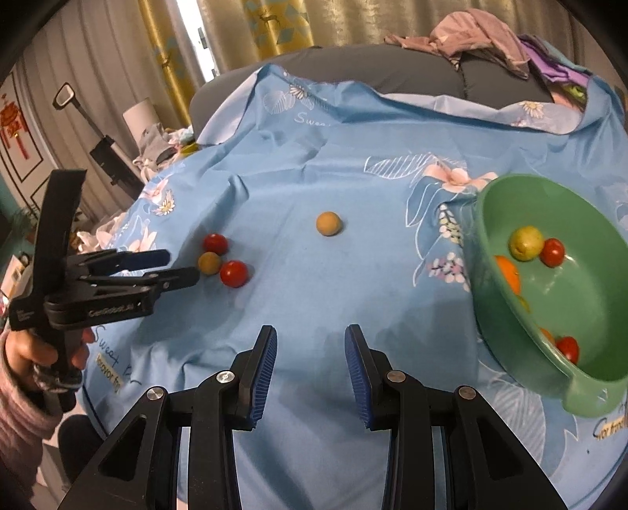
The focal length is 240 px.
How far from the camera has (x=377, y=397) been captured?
7.1 centimetres

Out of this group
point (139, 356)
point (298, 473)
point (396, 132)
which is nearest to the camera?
point (298, 473)

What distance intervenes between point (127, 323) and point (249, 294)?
17.5cm

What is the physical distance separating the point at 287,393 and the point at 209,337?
9.9 centimetres

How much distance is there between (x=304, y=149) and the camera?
0.351m

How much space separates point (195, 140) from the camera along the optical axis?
0.623 meters

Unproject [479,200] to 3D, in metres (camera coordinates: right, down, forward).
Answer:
(0.123, -0.051, 0.142)

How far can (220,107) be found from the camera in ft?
1.660

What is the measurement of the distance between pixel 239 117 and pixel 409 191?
51.4 centimetres

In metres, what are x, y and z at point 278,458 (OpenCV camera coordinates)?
(-0.023, 0.125, 0.123)

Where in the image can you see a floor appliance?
[105, 153]

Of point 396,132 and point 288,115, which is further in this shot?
point 288,115

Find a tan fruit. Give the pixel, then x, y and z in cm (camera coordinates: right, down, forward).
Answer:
(329,223), at (1.6, -4.7, 24.4)

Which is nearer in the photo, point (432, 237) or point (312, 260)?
point (432, 237)

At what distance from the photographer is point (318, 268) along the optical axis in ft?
0.761

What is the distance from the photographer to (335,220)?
0.245 metres

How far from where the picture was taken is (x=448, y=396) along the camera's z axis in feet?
0.224

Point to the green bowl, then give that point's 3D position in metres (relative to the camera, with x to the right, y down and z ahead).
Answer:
[490,219], at (0.156, -0.044, 0.168)

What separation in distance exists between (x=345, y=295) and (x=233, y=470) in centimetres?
17.2

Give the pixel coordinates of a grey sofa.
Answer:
[393,66]

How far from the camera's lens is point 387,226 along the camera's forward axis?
24.9 cm
